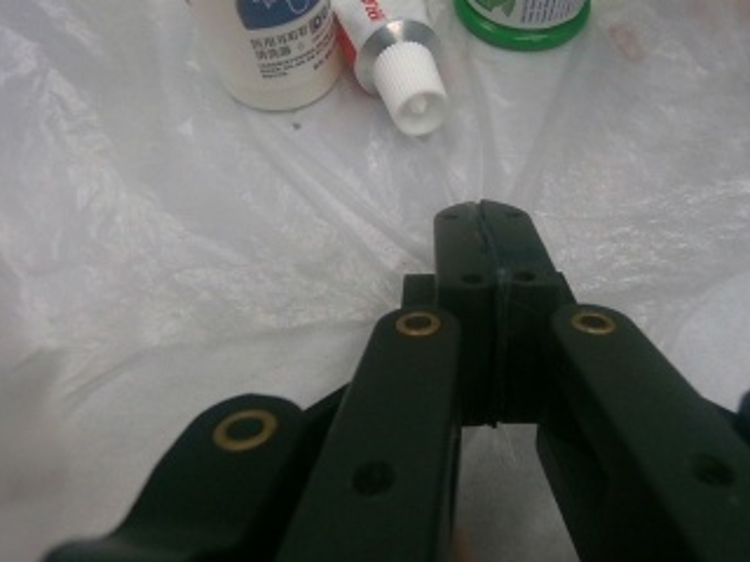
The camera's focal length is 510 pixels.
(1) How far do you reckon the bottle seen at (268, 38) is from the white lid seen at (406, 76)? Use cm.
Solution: Somewhere around 3.0 cm.
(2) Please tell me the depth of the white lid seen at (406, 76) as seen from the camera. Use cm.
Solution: Depth: 11.2 cm.
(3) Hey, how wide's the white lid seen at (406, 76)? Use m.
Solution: I'd put it at 0.013 m.
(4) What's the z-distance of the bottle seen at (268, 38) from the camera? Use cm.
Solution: Roughly 10.6 cm.
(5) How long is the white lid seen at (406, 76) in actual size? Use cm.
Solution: 2.0 cm end to end.
